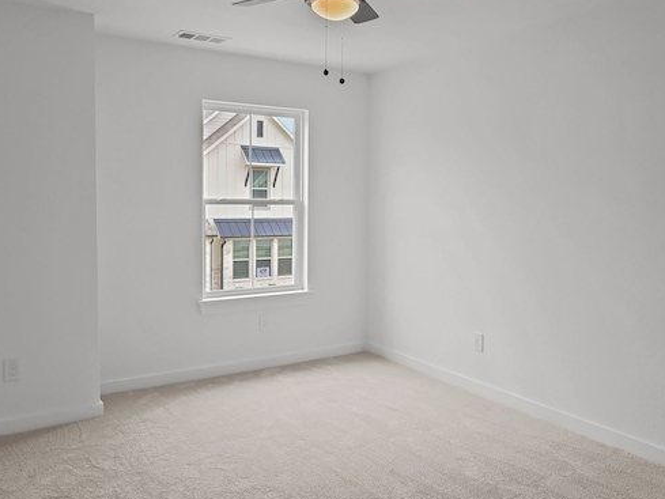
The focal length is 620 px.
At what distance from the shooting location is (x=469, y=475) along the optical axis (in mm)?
3138

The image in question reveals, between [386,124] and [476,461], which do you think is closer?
[476,461]

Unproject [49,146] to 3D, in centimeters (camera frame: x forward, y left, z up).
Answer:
(370, 166, 61)

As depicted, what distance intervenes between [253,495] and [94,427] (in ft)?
4.42

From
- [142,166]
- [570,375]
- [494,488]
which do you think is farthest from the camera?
[142,166]

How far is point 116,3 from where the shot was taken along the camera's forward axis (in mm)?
3497

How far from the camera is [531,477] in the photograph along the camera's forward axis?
3.10 meters

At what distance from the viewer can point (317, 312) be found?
5.28 meters

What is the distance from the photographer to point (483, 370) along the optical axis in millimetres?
4374

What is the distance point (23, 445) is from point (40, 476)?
463mm

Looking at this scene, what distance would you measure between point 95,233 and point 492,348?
2.72m

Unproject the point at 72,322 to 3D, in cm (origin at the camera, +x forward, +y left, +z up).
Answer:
(386, 157, -44)

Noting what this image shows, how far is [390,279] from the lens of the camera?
5250mm

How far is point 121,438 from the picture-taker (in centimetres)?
363

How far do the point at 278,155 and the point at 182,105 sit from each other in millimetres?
897

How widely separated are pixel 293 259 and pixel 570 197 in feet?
7.86

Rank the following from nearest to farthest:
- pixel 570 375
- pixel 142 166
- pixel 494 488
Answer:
pixel 494 488, pixel 570 375, pixel 142 166

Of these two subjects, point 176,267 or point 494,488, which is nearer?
point 494,488

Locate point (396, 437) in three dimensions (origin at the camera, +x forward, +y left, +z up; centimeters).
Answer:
(363, -37, -109)

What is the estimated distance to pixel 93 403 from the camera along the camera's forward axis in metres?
3.97

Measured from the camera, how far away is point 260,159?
16.5 ft

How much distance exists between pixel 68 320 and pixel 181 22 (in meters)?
1.95

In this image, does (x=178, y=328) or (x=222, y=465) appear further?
(x=178, y=328)
